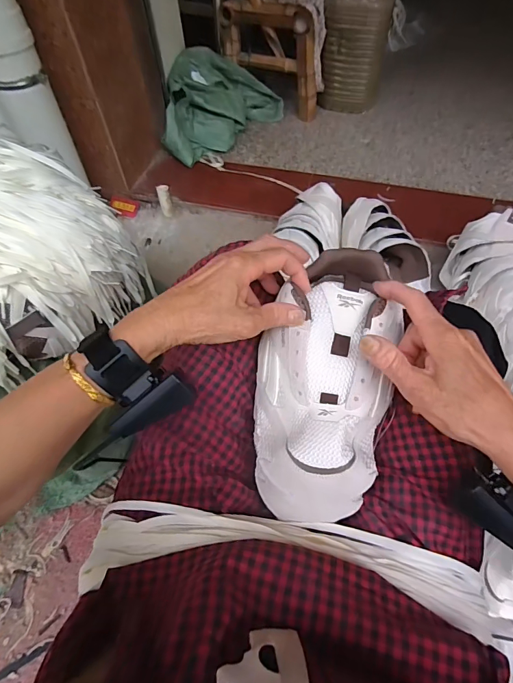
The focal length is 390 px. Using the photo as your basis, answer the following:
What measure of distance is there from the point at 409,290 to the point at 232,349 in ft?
0.58

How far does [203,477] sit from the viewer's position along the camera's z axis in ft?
1.19

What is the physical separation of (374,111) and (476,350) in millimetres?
1261

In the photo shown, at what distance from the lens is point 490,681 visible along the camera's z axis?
0.24m

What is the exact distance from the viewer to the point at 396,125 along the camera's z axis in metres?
1.21

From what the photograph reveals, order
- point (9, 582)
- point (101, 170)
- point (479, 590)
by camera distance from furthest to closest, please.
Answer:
point (101, 170), point (9, 582), point (479, 590)

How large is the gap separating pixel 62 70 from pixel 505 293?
1.03 metres

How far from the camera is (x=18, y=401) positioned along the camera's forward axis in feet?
0.93

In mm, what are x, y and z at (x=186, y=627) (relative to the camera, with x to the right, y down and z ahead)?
(-40, 167, 229)

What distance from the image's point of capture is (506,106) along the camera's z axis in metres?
1.24

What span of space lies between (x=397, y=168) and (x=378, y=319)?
93.8 centimetres

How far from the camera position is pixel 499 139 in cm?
114.6

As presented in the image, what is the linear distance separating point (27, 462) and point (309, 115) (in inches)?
51.59

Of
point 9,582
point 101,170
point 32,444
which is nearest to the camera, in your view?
point 32,444

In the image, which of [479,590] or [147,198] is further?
[147,198]

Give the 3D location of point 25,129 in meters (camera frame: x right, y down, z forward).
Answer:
(-0.500, -0.462, 0.862)

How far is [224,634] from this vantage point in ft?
0.75

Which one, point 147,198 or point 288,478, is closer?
point 288,478

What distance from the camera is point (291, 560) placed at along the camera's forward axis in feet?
0.95

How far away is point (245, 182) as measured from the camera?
3.661 ft

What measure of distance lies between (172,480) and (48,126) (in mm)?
874

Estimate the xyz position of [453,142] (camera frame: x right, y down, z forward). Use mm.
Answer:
(594, -600, 1142)

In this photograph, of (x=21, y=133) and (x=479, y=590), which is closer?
(x=479, y=590)
